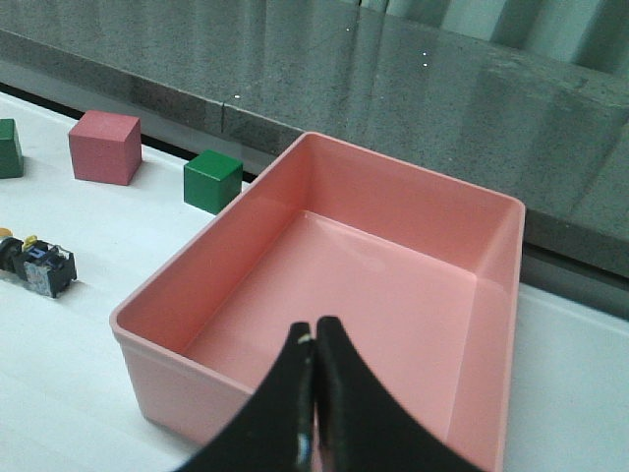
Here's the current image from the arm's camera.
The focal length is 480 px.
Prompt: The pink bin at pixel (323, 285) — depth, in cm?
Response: Approx. 48.5 cm

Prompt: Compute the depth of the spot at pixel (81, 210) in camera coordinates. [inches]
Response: Approx. 20.7 in

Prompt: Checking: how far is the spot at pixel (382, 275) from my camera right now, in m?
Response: Approx. 0.513 m

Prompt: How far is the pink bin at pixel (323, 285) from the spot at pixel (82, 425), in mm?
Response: Approx. 238 mm

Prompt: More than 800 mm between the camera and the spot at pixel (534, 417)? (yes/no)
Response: No

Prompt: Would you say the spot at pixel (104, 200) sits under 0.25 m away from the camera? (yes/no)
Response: No

